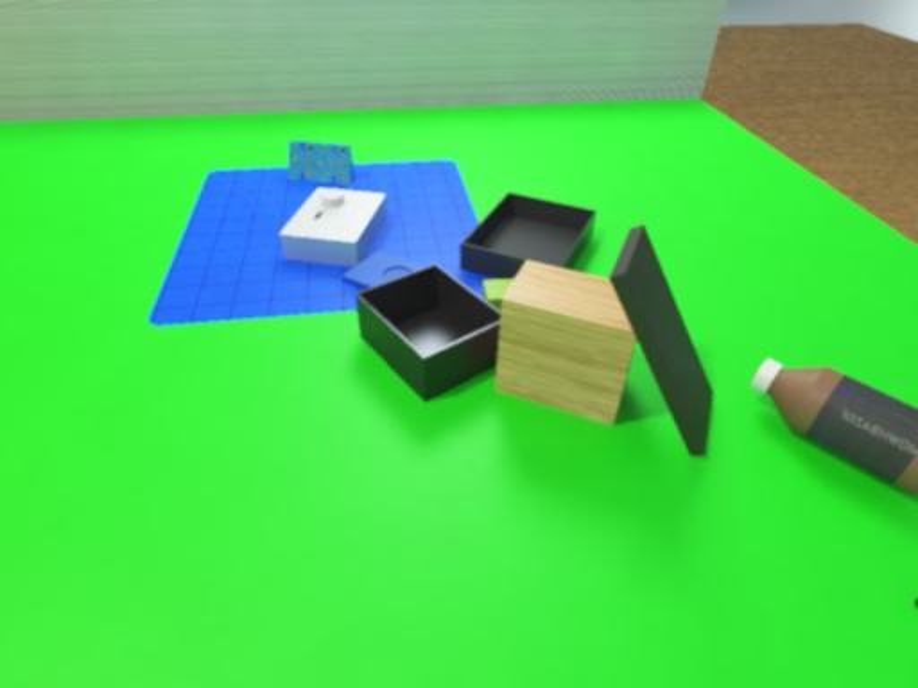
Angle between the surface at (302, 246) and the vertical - 1°
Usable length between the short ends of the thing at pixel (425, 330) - 4 inches
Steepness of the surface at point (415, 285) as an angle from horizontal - 90°
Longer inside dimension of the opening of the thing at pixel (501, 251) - 6 inches
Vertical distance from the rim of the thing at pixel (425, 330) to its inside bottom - 2 inches
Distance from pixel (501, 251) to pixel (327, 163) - 13 inches
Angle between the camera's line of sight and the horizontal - 40°
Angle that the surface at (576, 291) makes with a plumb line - 90°
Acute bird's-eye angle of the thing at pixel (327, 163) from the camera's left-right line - 10°
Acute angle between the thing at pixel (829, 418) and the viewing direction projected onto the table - 45°
